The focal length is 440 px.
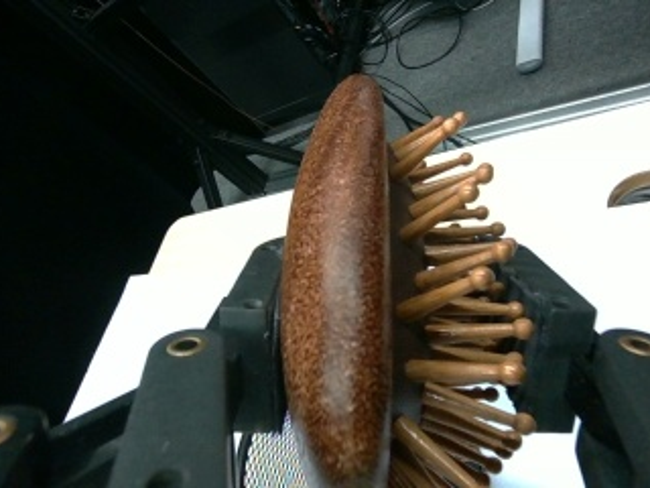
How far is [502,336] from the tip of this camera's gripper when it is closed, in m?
0.038

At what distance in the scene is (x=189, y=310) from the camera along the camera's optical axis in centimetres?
45.7

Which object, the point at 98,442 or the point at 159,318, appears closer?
the point at 98,442

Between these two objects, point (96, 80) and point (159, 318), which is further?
point (96, 80)

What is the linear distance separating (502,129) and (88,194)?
3.941ft

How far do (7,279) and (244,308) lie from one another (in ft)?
4.314

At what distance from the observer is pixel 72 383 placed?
123.8 centimetres

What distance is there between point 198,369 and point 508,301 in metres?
0.058

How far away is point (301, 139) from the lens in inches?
66.36

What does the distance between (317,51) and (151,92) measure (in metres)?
0.574

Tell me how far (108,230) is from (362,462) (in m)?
1.475

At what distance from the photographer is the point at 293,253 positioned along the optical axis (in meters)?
0.070

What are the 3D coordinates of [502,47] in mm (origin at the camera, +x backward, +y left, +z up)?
(-1317, -546, 601)

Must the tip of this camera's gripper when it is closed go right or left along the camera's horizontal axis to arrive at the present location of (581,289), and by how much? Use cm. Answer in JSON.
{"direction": "right", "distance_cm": 12.9}

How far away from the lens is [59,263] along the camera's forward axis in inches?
49.13

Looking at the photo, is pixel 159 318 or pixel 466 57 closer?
pixel 159 318

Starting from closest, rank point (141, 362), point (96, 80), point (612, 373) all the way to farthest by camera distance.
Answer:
point (612, 373)
point (141, 362)
point (96, 80)

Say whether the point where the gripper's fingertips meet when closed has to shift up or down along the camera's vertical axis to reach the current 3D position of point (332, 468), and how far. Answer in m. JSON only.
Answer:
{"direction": "down", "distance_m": 0.024}

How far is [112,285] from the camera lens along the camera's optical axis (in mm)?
1368

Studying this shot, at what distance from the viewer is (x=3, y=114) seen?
1.162m

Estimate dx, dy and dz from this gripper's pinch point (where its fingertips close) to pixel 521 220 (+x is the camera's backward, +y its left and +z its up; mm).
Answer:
(-171, -114, 22)

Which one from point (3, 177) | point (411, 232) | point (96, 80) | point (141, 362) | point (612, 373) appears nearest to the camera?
point (612, 373)

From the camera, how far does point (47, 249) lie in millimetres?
1225

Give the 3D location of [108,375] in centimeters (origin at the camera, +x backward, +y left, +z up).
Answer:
(-48.6, 23.1, -14.1)

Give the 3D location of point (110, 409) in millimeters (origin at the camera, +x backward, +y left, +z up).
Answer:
(-69, 32, -25)

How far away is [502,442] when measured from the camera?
0.079m

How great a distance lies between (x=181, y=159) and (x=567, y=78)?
1277 millimetres
